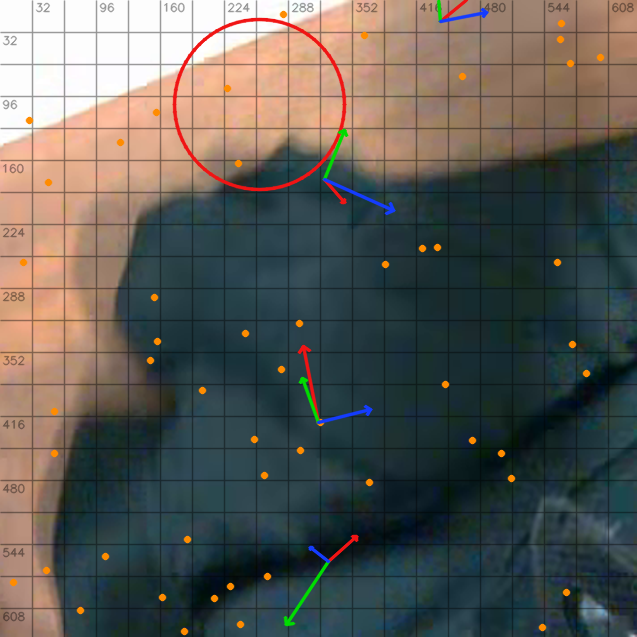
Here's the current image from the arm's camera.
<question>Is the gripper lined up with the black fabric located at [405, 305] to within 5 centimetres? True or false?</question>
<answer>False</answer>
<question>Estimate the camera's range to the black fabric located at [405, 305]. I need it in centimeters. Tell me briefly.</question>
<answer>Depth: 36.3 centimetres.</answer>
